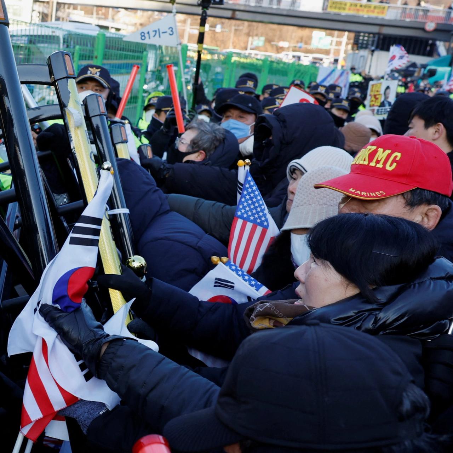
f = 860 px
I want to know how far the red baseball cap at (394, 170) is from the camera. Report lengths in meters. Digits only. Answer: 1.80
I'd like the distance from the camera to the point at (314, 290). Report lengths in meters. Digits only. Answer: 1.45
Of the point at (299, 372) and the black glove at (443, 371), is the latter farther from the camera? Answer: Yes
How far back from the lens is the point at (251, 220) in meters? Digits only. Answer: 2.17
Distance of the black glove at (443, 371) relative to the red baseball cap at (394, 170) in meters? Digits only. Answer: 0.57
